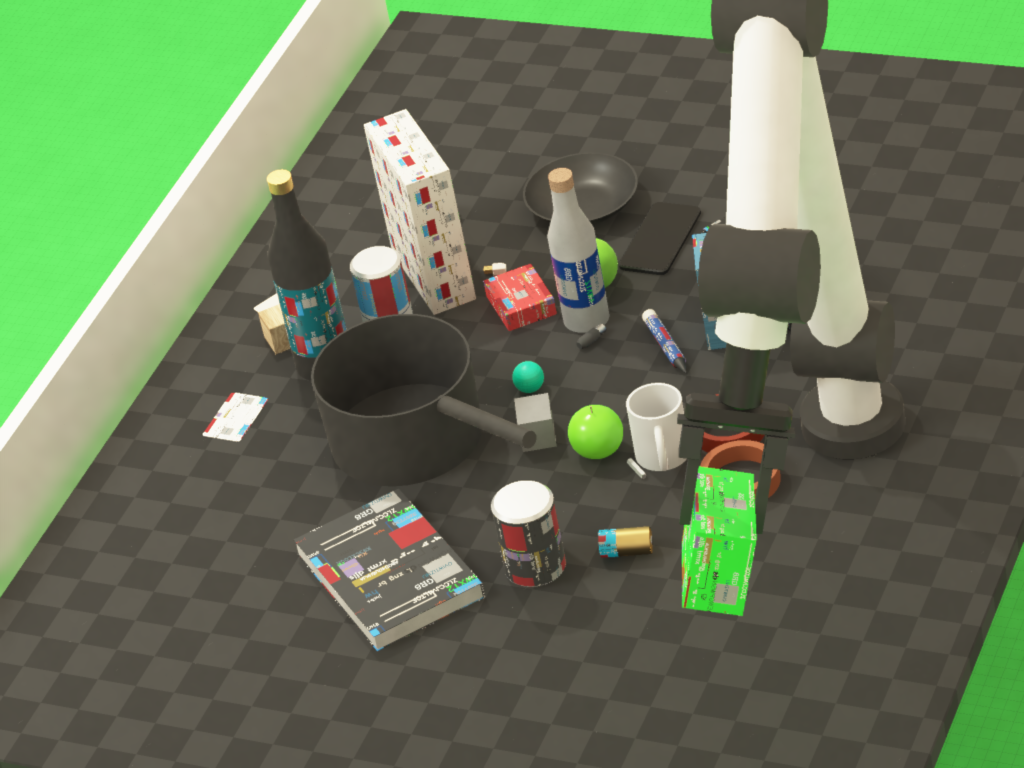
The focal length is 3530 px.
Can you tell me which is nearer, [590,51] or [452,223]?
[452,223]

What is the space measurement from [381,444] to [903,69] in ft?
3.374

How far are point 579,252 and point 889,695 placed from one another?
2.611ft

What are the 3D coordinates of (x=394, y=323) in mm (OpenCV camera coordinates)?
(-148, -76, 4445)

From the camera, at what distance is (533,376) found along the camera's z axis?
443.5 cm

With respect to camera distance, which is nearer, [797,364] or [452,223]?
[797,364]

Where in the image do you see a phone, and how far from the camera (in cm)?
(660, 238), 465.1 cm

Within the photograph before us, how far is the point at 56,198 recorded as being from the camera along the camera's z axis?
615.0 cm

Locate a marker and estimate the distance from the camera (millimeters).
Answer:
(664,340), 4472 millimeters

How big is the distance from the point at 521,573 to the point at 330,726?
29.9cm

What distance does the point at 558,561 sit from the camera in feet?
13.691

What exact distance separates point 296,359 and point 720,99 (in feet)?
2.478

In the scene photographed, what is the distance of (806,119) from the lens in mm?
3885

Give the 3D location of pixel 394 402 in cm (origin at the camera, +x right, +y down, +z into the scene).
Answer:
(-14.9, 2.4, 448.2)

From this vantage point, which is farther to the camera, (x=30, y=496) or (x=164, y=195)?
(x=164, y=195)

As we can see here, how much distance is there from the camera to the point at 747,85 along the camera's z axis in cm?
372.3

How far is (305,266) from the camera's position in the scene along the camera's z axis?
4.429 m

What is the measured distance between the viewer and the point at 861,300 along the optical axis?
414.5 cm

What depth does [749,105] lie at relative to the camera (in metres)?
3.709
